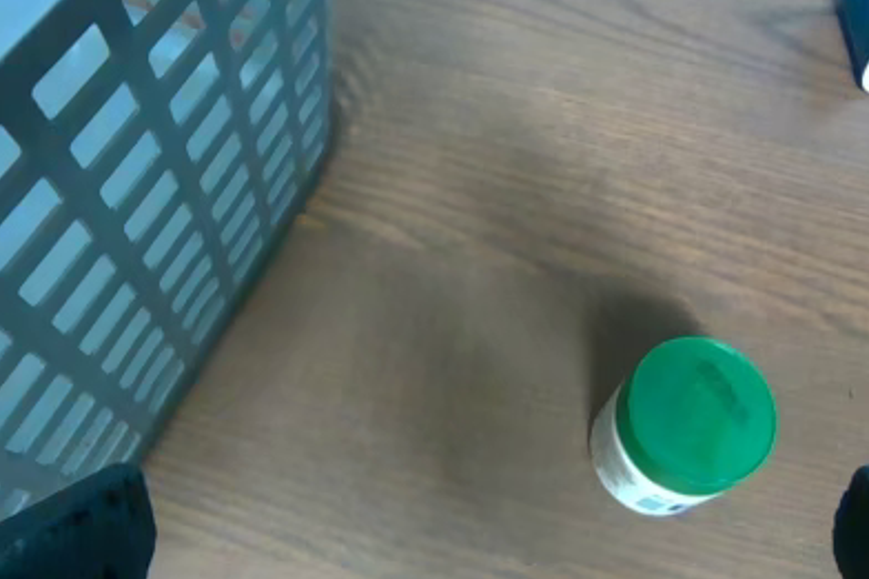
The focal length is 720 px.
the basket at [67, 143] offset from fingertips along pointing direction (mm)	112
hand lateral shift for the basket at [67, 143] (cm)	left by 11
